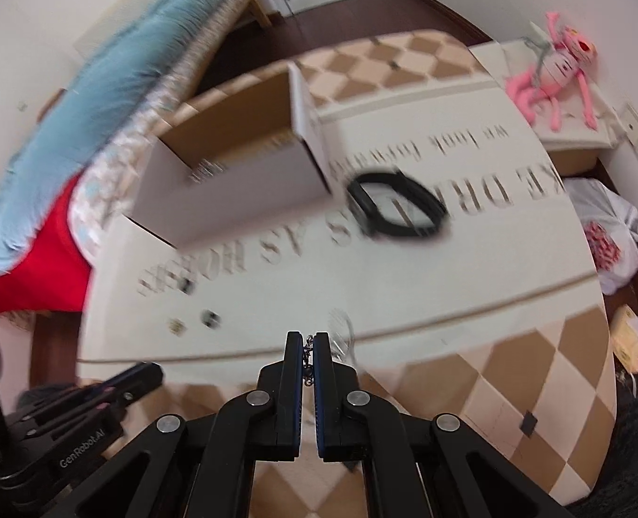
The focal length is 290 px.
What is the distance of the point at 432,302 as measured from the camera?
0.605 feet

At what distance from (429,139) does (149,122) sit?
0.591m

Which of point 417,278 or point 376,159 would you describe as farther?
point 376,159

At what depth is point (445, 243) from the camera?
0.647 ft

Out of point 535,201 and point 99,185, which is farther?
point 99,185

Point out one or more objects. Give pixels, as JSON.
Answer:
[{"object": "thin chain", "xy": [306, 364]}, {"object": "black bracelet", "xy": [395, 206]}, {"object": "pink plush toy", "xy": [557, 70]}]

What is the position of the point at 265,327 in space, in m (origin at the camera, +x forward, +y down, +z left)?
(0.217, 0.053, 0.041)

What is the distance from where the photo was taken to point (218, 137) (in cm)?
30.0

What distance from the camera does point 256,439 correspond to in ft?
0.202

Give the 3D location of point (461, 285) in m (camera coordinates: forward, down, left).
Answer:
(0.182, 0.017, -0.098)

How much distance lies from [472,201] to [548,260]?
77mm

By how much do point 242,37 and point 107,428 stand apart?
2510 mm

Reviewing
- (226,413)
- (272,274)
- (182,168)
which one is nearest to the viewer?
(226,413)

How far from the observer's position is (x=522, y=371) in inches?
5.71

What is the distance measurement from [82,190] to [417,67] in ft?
1.934

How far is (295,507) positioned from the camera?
0.494 feet

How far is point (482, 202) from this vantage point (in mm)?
199

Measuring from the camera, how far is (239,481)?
4.3 cm
